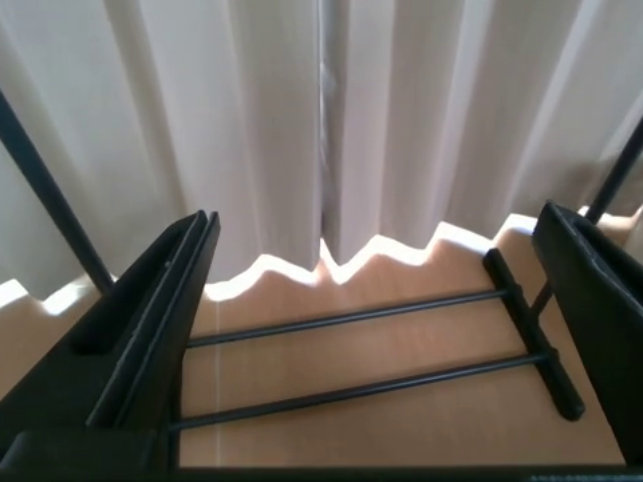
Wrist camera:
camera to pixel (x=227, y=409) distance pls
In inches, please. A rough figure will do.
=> Around 33 in
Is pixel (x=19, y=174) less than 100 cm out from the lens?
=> Yes
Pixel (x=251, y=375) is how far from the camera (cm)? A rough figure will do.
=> Around 89 cm
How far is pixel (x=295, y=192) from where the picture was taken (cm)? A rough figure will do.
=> Around 88 cm
